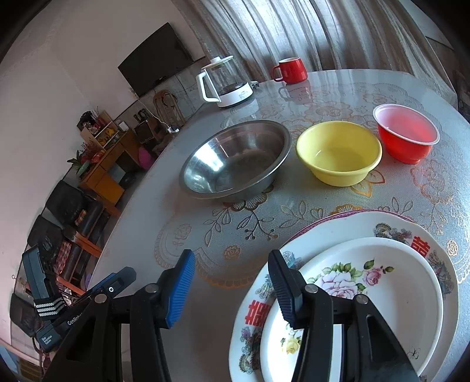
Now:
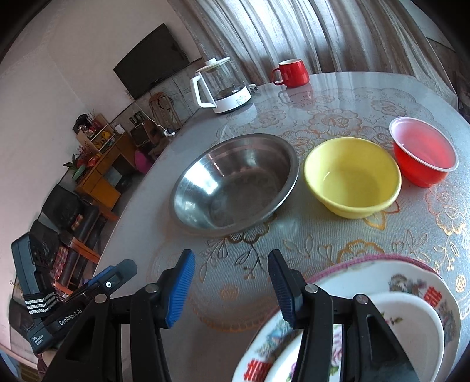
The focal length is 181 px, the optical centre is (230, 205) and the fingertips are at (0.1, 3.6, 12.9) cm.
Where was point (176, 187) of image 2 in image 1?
[186, 164]
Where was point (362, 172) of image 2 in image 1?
[349, 149]
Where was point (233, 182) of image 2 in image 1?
[236, 162]
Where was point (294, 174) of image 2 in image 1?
[287, 148]
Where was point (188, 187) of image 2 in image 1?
[196, 165]
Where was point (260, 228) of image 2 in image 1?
[259, 197]
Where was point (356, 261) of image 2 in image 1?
[342, 213]
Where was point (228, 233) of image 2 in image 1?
[232, 200]
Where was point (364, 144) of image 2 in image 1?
[350, 126]
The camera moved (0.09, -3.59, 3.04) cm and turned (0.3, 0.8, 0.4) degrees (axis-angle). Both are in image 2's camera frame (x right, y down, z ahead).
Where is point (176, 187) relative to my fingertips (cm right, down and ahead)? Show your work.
In image 1: (186, 164)
Lens distortion: small
With the camera's turn undone = (186, 164) rotated by (-0.3, -0.8, -0.4) degrees = (183, 165)
Disparity in y = 165 - 187 = -22 px
Pixels from centre = 165 - 205 = -40 px
Depth = (focal length * move down - pixels from centre * move ahead) / disparity = (181 * (-3.59) - (-40) * 3.04) / (-22) = (-649.79 - (-121.6)) / (-22) = -528.19 / (-22) = 24.0 cm
Right of the camera ~ -7.5 cm
Down from the camera ~ -2.5 cm
Offset = (right, down, depth) - fingertips = (-7.5, -2.5, 24.0) - (0.1, 3.6, 12.9) = (-7.6, -6.1, 11.1) cm
Is that point where the fingertips would close? no
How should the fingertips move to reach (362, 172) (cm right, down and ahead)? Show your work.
In image 1: (349, 149)
Lens distortion: too large to triangulate
Depth by eye ~ 17.7 cm
Right of the camera ~ 16.2 cm
Down from the camera ~ -4.1 cm
Offset = (right, down, depth) - fingertips = (16.2, -4.1, 17.7) - (0.1, 3.6, 12.9) = (16.1, -7.7, 4.8) cm
Is that point where the fingertips would close? no
